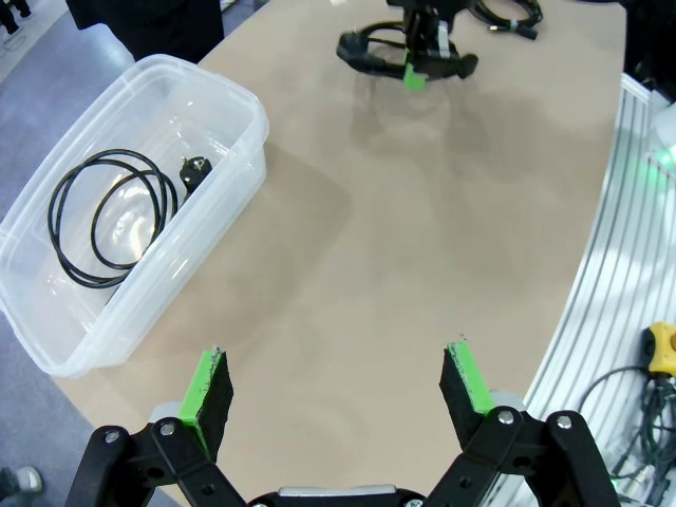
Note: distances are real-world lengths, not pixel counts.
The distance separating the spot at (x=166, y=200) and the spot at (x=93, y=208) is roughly 4.6 inches.
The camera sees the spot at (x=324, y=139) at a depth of 17.8 inches.
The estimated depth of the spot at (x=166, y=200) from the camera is 15.9 inches.
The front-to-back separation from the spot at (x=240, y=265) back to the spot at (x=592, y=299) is 4.6 inches.
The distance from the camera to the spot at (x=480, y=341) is 14.7 inches.
